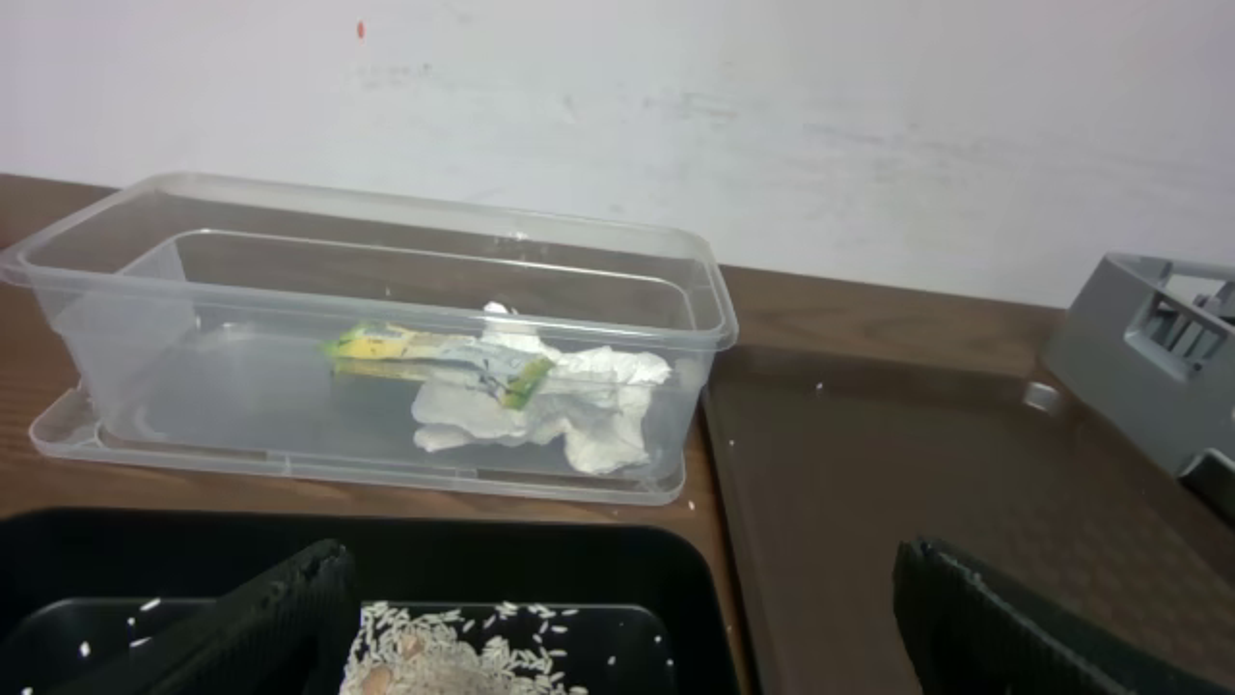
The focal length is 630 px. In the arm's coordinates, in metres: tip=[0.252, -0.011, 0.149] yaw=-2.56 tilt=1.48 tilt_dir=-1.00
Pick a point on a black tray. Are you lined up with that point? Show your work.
Black tray: pixel (97, 560)
Spot straight below the gripper: below the picture
Offset right in the picture ≈ -0.179 m
Offset up in the picture ≈ 0.095 m
Picture right, in the arm's axes = (cos(yaw), sin(yaw)) = (cos(-2.56), sin(-2.56)) = (-0.836, -0.549)
Picture up, in the arm's axes = (-sin(yaw), cos(yaw)) = (0.549, -0.836)
Move = offset right × picture right + offset up × picture up = -0.179 × (-0.836, -0.549) + 0.095 × (0.549, -0.836) = (0.202, 0.019) m
New position = tip + move = (0.252, -0.011) + (0.202, 0.019) = (0.454, 0.008) m
Distance to move = √(0.202² + 0.019²) = 0.203 m
Lined up (within 0.02 m)? 0.203 ≥ 0.02, so no
